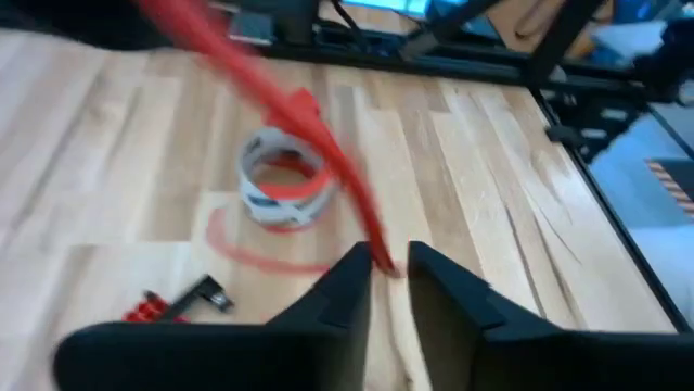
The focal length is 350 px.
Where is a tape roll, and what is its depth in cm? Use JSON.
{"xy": [283, 205], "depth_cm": 28.4}
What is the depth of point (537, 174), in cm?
42.8
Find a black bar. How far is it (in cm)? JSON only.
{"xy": [555, 45], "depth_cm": 49.2}
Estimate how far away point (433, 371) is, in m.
0.08
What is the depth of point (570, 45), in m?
0.49
